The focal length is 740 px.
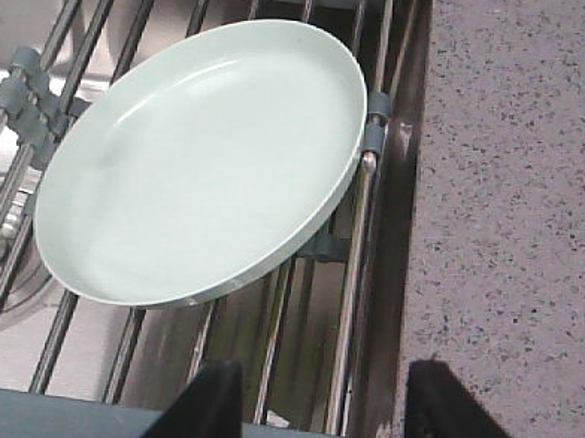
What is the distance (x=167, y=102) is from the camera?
41.9 cm

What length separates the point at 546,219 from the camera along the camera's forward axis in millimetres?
313

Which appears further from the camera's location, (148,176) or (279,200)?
(148,176)

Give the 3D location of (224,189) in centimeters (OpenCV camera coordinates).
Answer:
(-3.4, -1.5, 37.5)

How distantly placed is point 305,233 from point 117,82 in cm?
17.5

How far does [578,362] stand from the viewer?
0.279m

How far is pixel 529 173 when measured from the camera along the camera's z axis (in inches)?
12.86

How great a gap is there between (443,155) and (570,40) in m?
0.100

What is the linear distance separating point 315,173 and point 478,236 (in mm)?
87

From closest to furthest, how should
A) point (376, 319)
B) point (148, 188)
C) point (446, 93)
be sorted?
point (376, 319)
point (446, 93)
point (148, 188)

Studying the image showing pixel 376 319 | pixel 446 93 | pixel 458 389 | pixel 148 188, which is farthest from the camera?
pixel 148 188

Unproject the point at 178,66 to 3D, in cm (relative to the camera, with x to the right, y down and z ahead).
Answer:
(-6.5, -8.8, 42.6)

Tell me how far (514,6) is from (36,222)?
0.891 ft

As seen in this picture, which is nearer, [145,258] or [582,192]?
[582,192]

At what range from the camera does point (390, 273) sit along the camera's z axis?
31.8 cm

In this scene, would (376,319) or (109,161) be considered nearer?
(376,319)

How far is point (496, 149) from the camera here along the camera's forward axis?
1.097 ft

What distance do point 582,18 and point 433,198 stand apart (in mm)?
140

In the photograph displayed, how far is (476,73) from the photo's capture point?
0.359 m

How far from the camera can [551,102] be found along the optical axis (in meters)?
0.348

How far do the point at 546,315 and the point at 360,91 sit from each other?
137mm

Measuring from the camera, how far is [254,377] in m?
0.341

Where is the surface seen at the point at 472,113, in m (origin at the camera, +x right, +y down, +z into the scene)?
(0.086, -0.050, 0.346)
